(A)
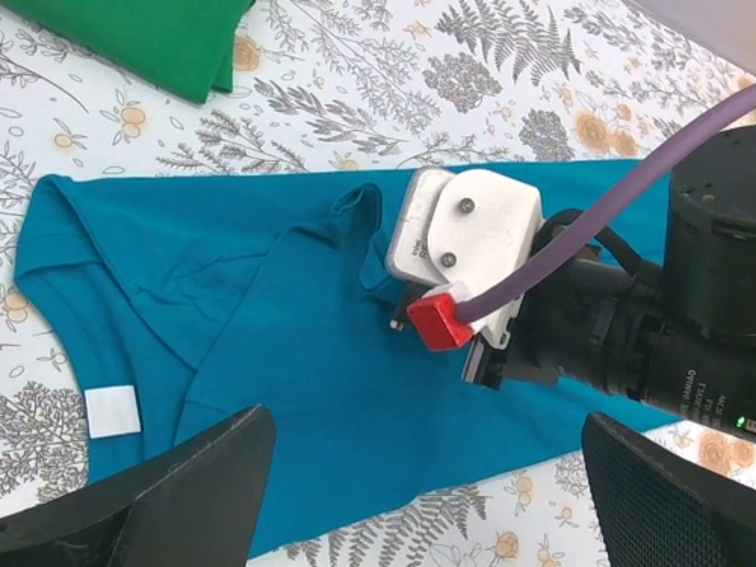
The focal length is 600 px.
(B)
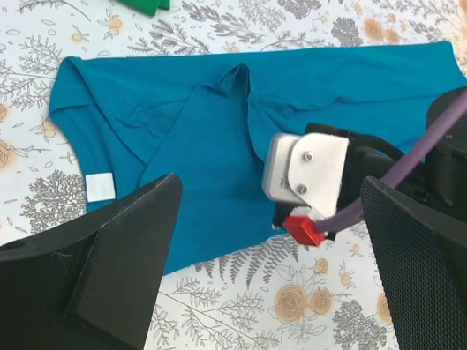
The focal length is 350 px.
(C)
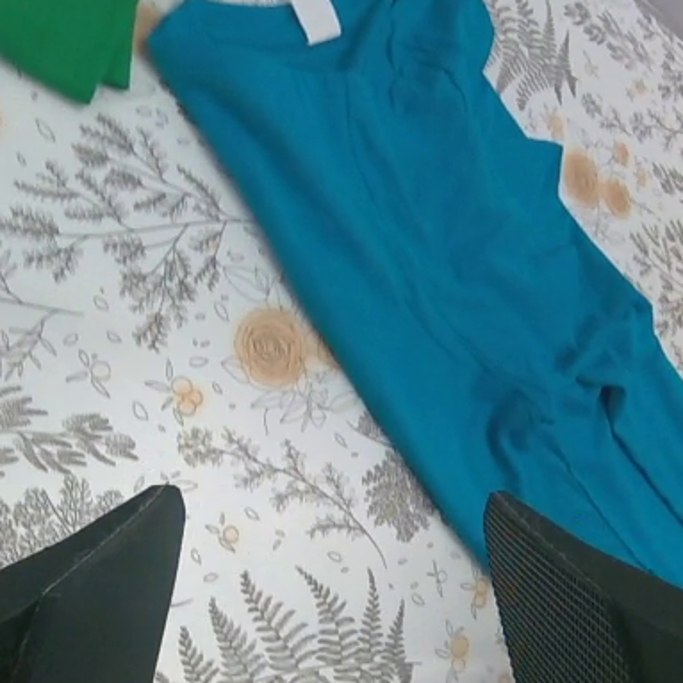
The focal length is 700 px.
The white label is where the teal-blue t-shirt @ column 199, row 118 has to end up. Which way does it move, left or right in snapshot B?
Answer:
left
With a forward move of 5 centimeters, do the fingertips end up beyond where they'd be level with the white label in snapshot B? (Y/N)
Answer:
N.
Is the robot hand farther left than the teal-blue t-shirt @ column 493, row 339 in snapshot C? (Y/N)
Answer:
Y.
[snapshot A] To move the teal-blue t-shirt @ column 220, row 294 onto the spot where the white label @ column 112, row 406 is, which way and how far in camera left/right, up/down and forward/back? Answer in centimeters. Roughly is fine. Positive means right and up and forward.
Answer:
(-4, -6, -4)
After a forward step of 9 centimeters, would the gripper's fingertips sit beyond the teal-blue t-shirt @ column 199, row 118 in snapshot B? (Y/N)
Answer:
N.
